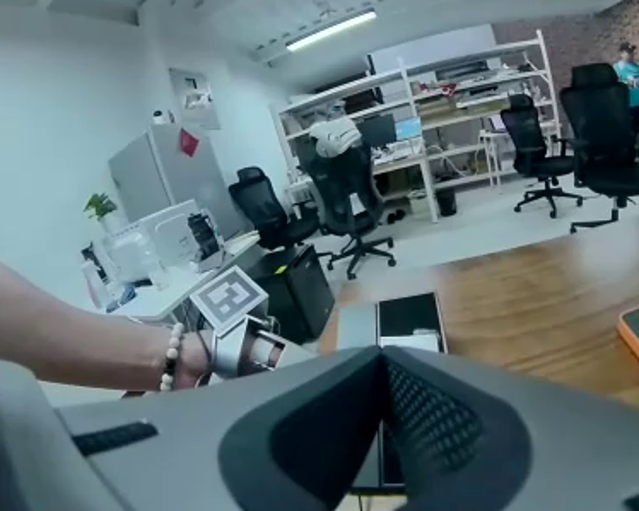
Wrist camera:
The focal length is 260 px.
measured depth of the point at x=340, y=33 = 297 centimeters
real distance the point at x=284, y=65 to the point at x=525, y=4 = 380 centimeters
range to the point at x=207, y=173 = 167 centimeters
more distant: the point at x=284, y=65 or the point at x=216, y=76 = the point at x=284, y=65
